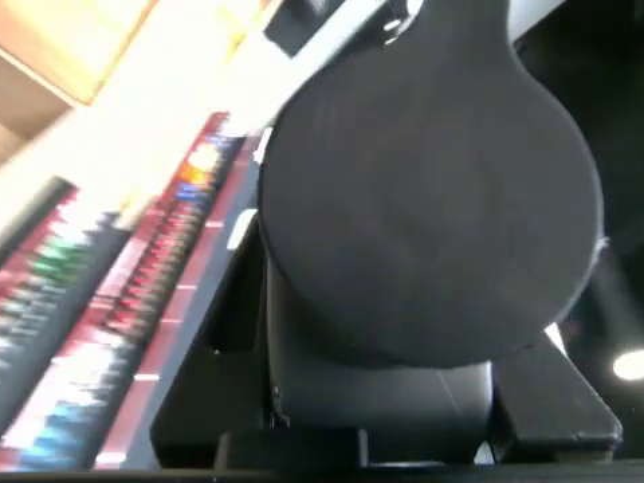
Distance of the point at column 11, row 337 from the lens?
59.0 centimetres.
How far away does the point at column 18, row 352 sit from the point where this was shot?
58.6 centimetres.
If you measured straight from the point at column 81, row 40 to the point at column 18, row 352 with a ruler, what would you get?
50.5 centimetres.
